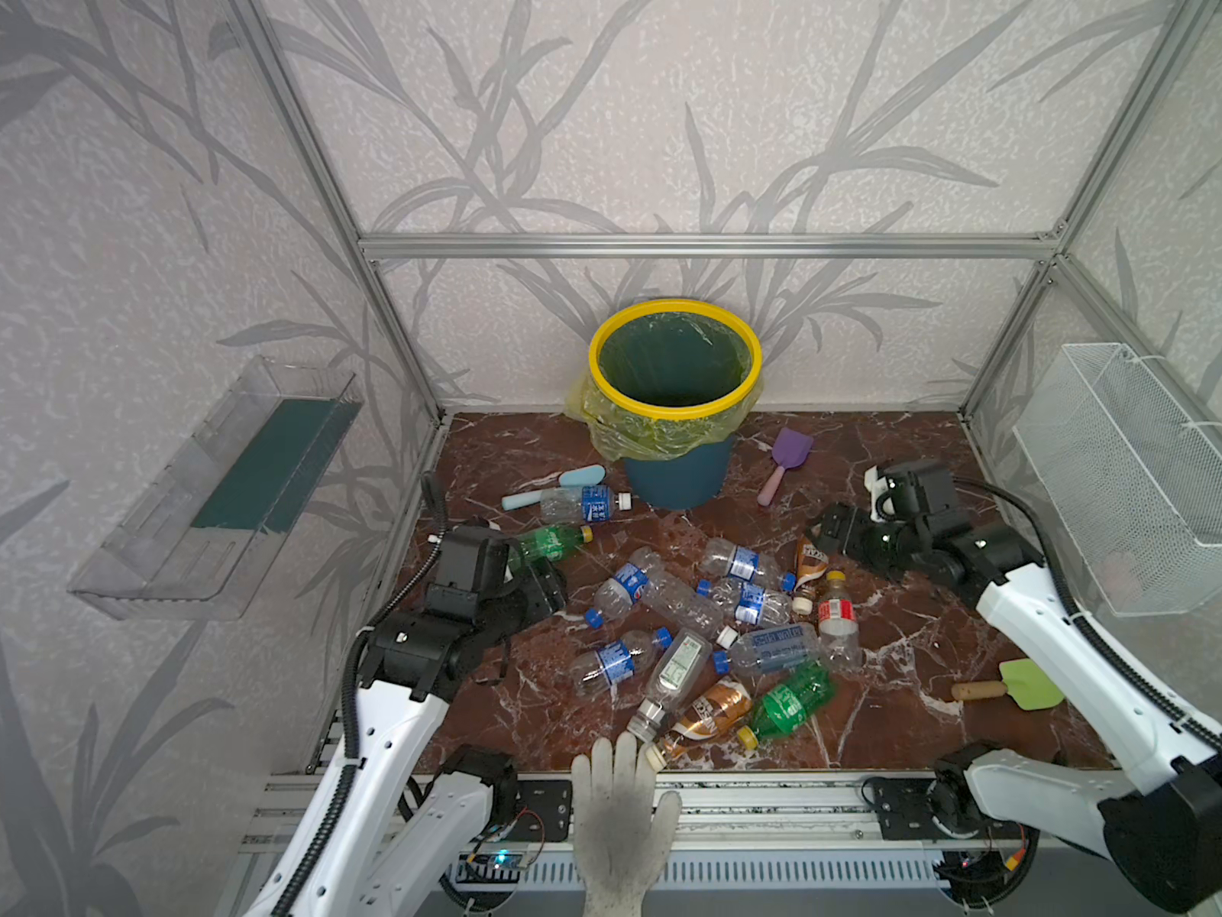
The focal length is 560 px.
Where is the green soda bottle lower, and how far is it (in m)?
(784, 711), 0.782 m
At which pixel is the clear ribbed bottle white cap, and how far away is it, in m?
(672, 599), 0.880 m
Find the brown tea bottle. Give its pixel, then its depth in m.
(725, 707), 0.790 m
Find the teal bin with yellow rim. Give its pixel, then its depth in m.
(670, 380), 1.075 m
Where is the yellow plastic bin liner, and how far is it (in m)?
(623, 435), 0.879 m
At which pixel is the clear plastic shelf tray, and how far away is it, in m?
(234, 496), 0.682 m
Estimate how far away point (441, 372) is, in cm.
119.8
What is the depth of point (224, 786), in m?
0.707
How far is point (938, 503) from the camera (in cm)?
59.5
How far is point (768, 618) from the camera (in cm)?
91.7
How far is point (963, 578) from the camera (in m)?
0.545
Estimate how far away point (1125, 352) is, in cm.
81.3
